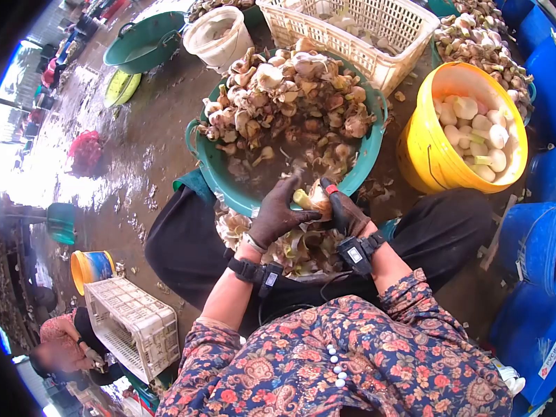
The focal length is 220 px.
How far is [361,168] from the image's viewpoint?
52.1 centimetres

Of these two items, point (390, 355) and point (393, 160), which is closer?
point (390, 355)

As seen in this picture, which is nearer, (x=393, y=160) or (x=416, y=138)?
(x=416, y=138)

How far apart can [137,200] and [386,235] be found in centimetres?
114.0

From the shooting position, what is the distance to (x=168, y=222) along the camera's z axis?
0.444m

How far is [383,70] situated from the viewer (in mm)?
437

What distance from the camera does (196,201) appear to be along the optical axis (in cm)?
52.4

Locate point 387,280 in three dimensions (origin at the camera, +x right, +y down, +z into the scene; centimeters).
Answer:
(18.7, 12.6, 32.1)

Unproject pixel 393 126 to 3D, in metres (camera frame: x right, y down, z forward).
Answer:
(0.391, -0.286, 0.622)

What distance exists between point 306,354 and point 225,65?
93.4 cm

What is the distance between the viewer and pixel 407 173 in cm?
57.3

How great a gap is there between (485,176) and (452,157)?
16.1 cm

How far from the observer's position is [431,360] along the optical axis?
0.424 feet

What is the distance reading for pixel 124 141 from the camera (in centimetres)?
101.7

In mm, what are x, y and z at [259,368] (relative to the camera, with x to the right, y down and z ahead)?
(-25, 172, 185)

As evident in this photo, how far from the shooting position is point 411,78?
623mm

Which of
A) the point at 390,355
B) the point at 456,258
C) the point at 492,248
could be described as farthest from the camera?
the point at 492,248

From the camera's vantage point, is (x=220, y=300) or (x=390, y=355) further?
(x=220, y=300)

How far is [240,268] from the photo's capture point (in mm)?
354

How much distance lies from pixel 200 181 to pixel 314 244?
38.4 centimetres

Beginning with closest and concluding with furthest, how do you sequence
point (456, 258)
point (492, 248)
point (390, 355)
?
point (390, 355) → point (456, 258) → point (492, 248)

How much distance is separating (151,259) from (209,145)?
399 millimetres

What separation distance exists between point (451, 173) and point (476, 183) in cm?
6.0
